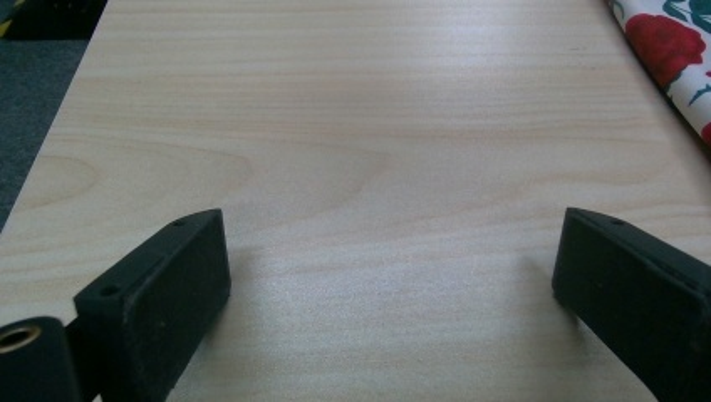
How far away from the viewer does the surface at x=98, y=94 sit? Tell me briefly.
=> Around 13.1 centimetres.
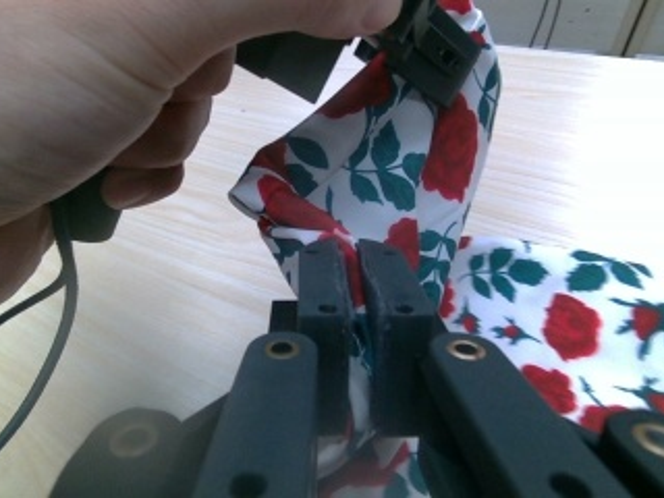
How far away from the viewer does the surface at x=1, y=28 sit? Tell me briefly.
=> Around 6.9 centimetres.
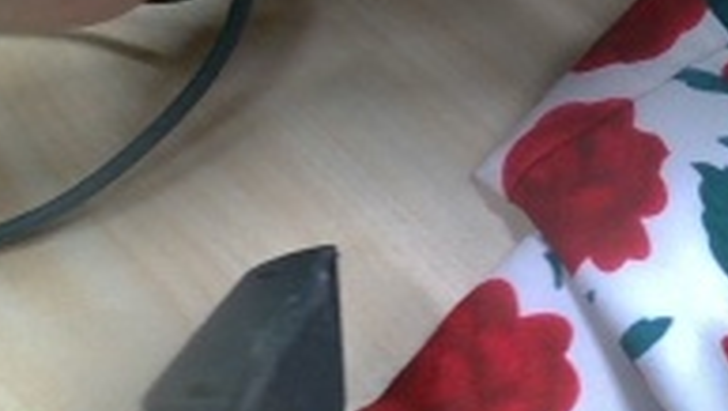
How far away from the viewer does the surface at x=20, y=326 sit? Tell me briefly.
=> Around 11.9 centimetres.
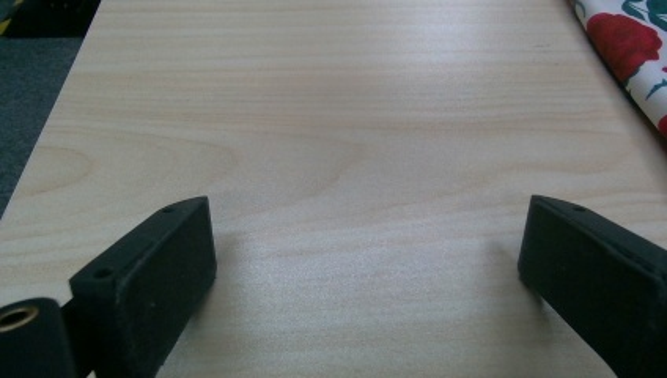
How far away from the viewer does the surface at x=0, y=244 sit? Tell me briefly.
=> Around 10.0 centimetres.
